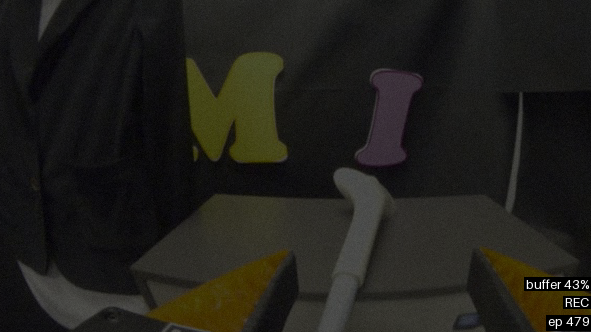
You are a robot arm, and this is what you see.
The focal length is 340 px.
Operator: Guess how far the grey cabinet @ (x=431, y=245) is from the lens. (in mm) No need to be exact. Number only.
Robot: 404
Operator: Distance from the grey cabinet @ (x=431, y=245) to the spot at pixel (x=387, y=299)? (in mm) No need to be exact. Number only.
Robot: 129
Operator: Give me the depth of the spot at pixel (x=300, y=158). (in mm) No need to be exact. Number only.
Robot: 888
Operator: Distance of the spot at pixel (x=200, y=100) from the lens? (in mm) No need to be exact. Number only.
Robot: 831
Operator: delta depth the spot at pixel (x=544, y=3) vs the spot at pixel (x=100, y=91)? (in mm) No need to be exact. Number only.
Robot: 99
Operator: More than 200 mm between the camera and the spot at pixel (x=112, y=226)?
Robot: Yep.
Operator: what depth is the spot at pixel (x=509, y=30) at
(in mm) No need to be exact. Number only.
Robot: 644
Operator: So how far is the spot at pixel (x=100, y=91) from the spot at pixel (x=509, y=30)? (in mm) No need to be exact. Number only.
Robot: 871
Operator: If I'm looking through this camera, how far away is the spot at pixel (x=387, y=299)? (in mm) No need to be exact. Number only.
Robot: 314
